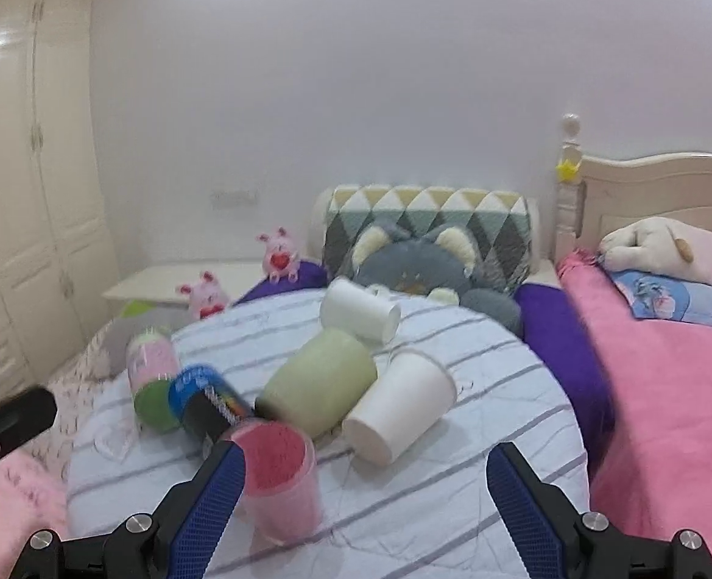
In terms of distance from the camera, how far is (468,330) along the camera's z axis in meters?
0.485

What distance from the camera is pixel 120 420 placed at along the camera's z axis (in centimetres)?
34.4

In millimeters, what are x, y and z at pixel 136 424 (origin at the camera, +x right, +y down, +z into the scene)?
(-240, 136, 338)

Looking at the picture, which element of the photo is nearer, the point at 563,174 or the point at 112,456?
the point at 112,456

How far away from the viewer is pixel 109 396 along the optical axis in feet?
1.258

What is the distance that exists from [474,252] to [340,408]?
2.715ft

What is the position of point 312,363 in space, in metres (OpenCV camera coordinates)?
(-0.038, 0.065, 0.326)

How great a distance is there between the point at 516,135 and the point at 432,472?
1.168 m

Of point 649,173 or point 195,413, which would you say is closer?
point 195,413

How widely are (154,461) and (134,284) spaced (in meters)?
1.532

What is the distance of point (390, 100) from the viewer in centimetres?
119.1

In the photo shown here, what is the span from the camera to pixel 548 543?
0.063 meters

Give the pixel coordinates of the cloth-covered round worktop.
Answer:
(371, 572)

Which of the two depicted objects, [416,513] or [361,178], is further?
[361,178]

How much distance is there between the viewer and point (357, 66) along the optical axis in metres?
1.170

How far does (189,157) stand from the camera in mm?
1511

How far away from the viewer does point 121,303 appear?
1465 millimetres

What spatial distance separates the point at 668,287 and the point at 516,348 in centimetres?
78.2
